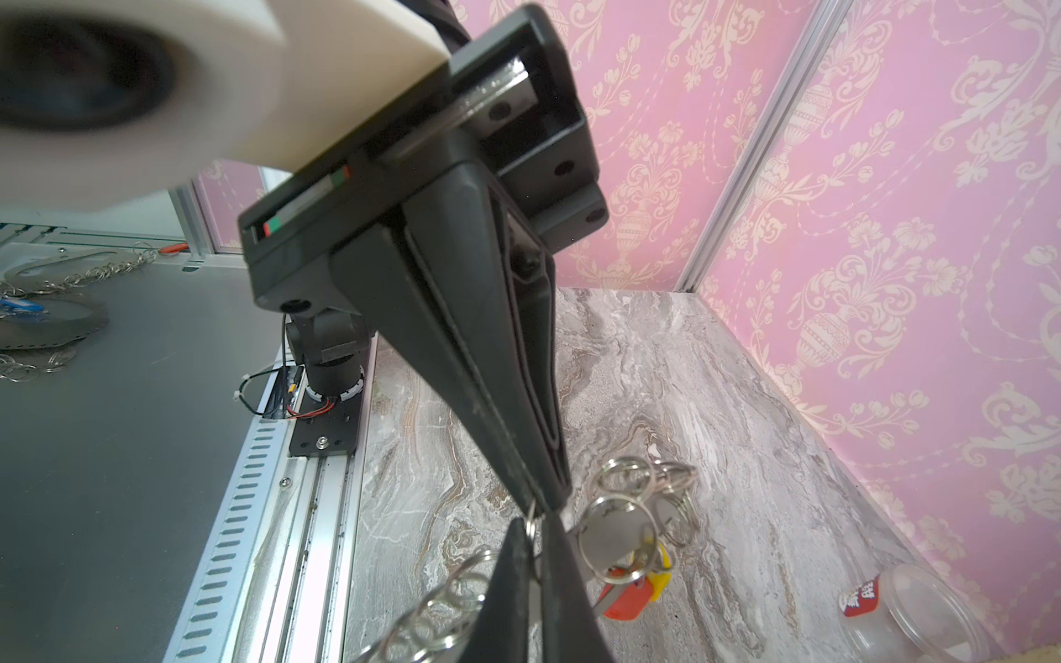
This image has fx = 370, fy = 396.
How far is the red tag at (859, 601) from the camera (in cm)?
42.5
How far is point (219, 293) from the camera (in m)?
0.585
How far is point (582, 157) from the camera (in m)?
0.113
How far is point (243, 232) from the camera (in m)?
0.104
